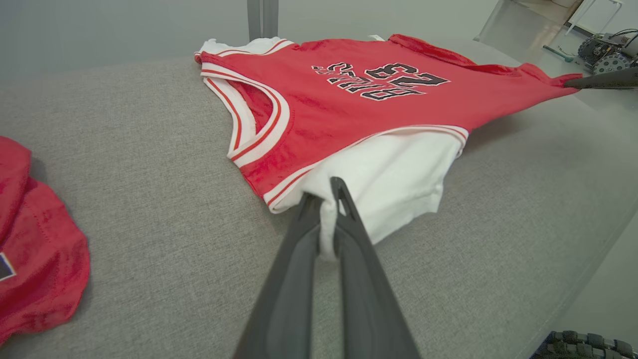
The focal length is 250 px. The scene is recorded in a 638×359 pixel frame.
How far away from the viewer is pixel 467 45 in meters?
0.591

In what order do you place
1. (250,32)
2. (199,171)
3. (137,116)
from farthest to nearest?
(250,32)
(137,116)
(199,171)

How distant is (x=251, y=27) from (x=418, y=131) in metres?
0.630

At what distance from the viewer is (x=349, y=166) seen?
123 mm

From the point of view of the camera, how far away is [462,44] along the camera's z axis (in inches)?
22.88

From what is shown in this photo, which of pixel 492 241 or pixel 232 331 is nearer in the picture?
pixel 232 331

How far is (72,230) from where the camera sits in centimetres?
16.3

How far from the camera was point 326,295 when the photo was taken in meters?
0.172

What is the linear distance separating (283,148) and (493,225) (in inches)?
8.70

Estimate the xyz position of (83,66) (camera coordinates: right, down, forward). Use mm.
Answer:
(-525, -235, 513)

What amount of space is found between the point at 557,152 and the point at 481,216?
21.5 centimetres

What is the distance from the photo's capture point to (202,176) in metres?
0.211

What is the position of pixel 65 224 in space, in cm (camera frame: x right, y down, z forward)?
(-17.9, 3.8, 16.3)

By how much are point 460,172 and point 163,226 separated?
0.955ft

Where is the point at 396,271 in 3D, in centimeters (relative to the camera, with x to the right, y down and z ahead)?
(6.2, 8.1, 19.3)

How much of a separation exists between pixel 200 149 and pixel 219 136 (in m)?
0.024

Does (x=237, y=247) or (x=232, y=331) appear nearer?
(x=232, y=331)

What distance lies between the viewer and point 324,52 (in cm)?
38.5

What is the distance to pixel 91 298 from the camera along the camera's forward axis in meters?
0.146

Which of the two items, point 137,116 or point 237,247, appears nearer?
point 237,247

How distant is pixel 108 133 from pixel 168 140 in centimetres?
5.9

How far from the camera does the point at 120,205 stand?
0.184m

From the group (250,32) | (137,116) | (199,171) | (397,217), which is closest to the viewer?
(397,217)
